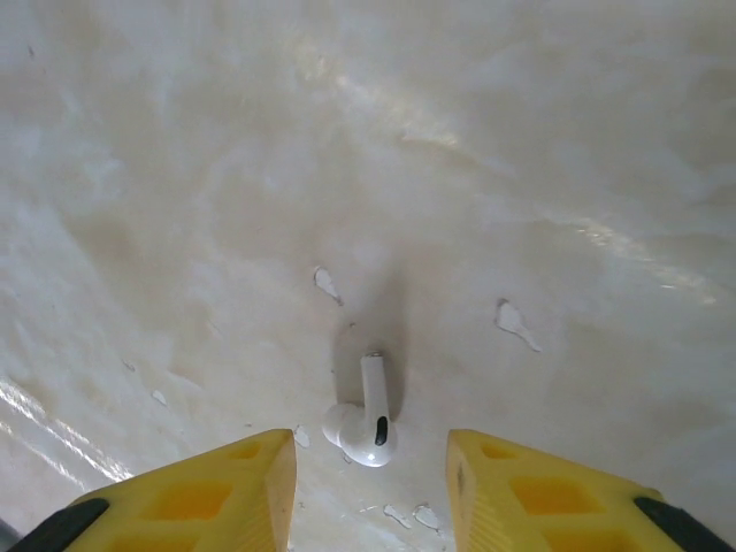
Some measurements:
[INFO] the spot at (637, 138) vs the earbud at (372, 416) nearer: the spot at (637, 138)
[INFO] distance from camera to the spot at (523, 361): 121 millimeters
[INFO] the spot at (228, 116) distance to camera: 124 millimeters
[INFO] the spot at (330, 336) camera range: 135 millimeters
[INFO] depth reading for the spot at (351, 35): 110 millimeters
